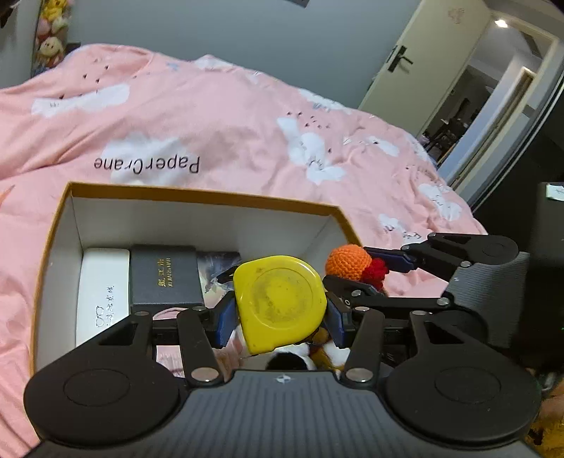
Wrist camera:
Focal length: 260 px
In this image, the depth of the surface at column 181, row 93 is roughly 39.8 cm.
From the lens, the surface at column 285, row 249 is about 35.3 cm away.
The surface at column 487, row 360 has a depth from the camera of 5.3 cm.
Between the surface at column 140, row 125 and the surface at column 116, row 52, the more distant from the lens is the surface at column 116, row 52.
